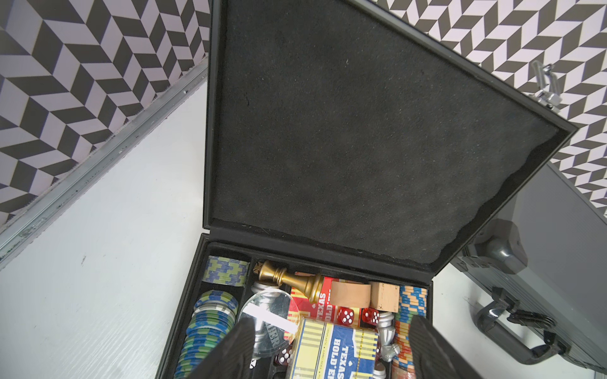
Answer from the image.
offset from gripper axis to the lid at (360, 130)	4.4 cm to the right, then 5.0 cm up
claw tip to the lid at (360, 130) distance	14.1 cm
